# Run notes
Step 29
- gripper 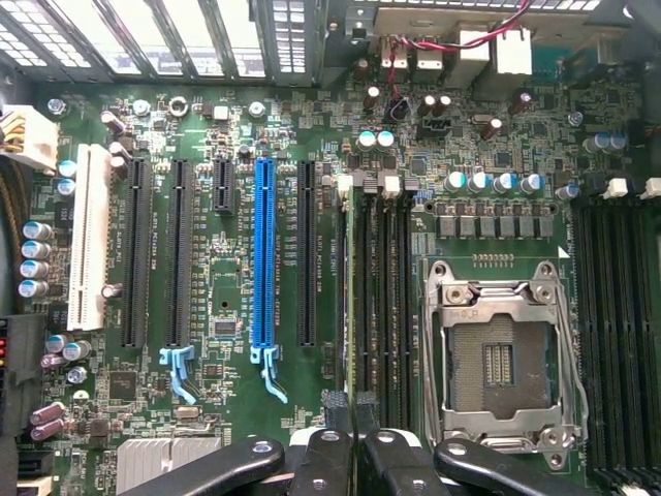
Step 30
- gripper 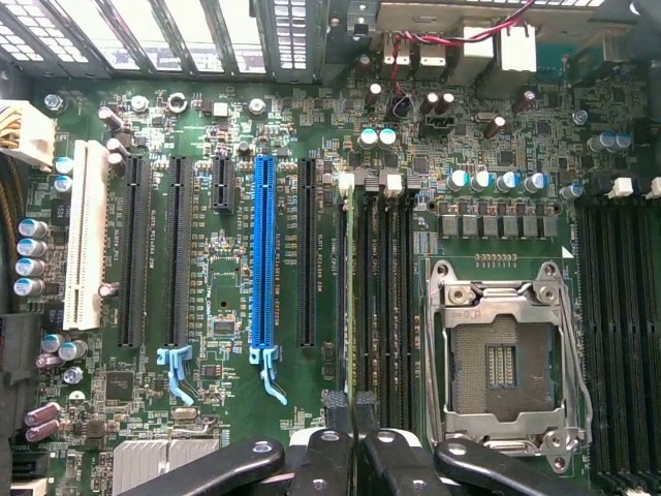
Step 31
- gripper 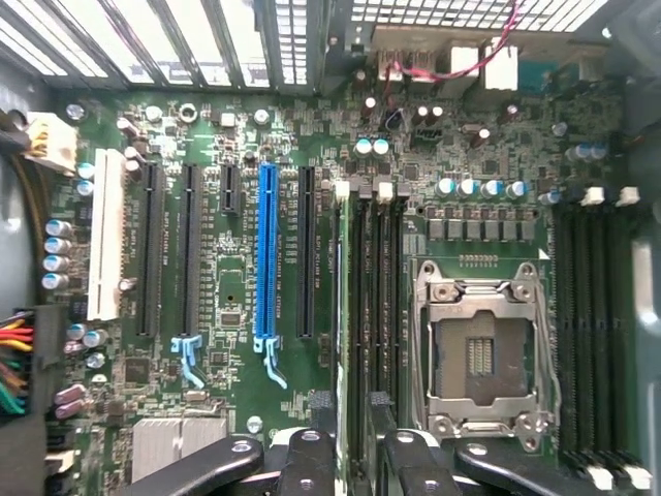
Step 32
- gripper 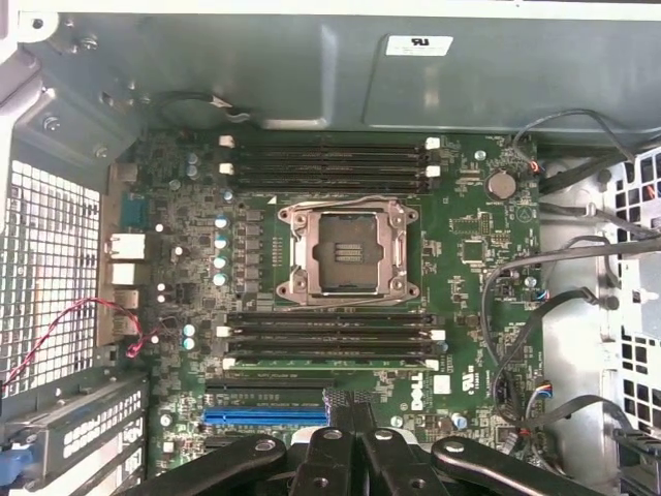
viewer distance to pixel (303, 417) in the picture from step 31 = 21.6 cm.
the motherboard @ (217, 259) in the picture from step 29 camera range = 20.2 cm.
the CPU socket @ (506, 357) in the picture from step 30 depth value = 20.0 cm.
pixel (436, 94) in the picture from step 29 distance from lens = 21.6 cm.
